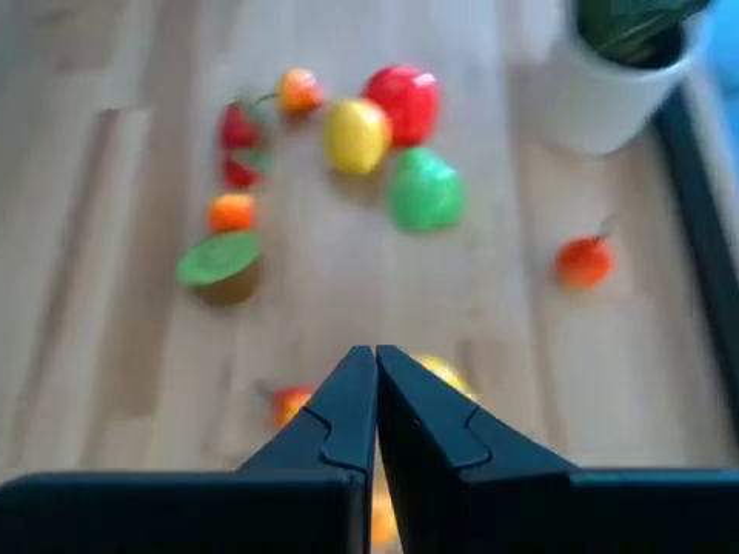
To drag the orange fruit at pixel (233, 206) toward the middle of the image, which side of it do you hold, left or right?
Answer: right
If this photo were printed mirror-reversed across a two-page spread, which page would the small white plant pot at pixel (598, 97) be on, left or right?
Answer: left
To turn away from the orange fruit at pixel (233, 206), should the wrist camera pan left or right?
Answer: right
